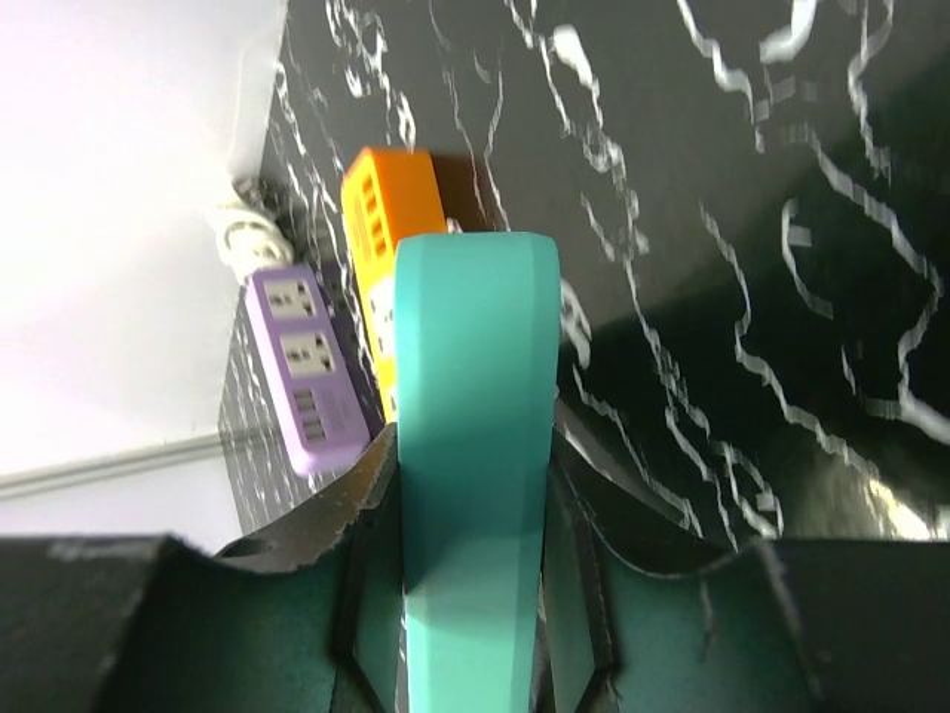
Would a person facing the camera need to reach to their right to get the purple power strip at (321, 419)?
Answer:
yes
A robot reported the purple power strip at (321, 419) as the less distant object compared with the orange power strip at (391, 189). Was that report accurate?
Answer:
no
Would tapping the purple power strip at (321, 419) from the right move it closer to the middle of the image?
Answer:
no
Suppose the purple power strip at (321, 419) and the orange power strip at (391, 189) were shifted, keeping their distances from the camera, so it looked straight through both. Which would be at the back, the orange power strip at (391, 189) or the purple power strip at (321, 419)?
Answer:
the purple power strip
